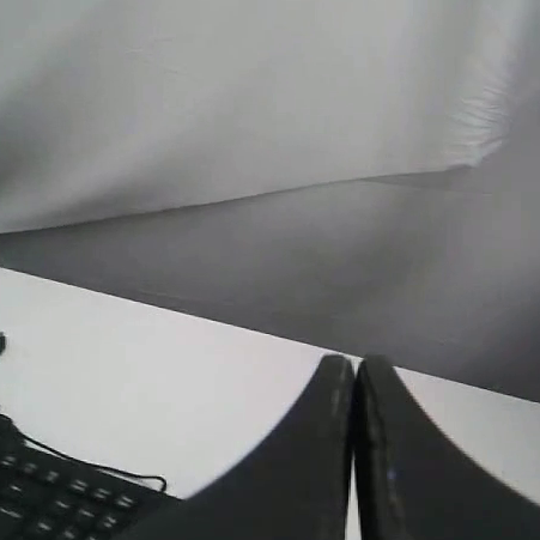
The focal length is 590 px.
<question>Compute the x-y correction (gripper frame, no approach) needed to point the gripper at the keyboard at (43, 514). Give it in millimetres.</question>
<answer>Left by 214 mm; down by 240 mm.</answer>
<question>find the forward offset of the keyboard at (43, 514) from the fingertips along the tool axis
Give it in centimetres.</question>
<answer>About 23.5 cm.</answer>
